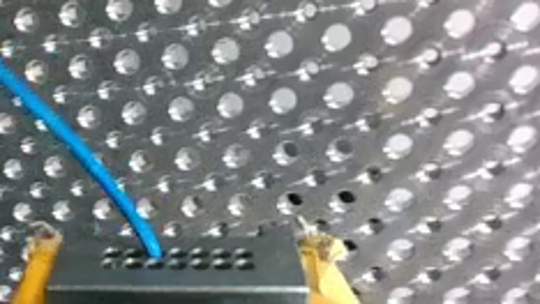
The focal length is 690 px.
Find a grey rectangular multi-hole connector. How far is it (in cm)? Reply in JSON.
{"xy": [222, 286], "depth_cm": 11.0}
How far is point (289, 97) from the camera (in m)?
0.261
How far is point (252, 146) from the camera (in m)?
0.272
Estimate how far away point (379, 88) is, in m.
0.253
